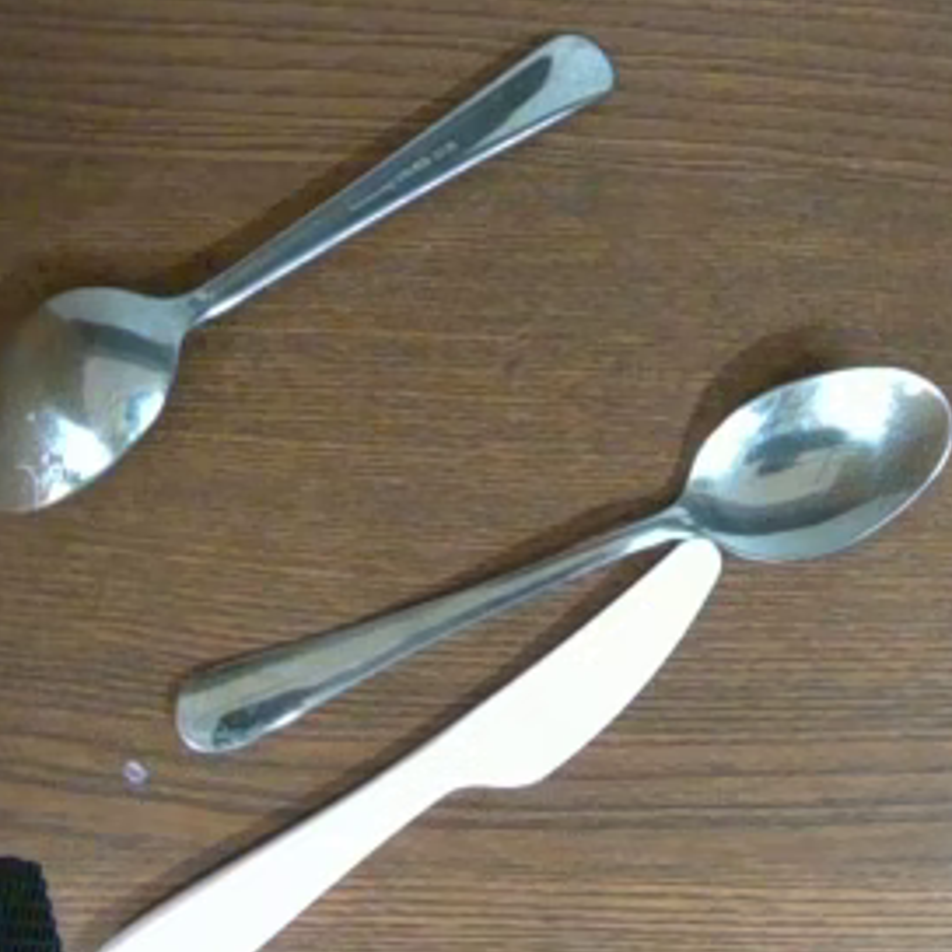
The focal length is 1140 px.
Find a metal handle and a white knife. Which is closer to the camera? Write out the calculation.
Metal handle: pixel (554, 85), depth: about 28.7 cm
White knife: pixel (190, 943), depth: about 25.9 cm
Compare the depths: 25.9 < 28.7
Answer: white knife
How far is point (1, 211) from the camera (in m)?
0.277
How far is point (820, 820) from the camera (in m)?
0.272
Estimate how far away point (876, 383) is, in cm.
27.7
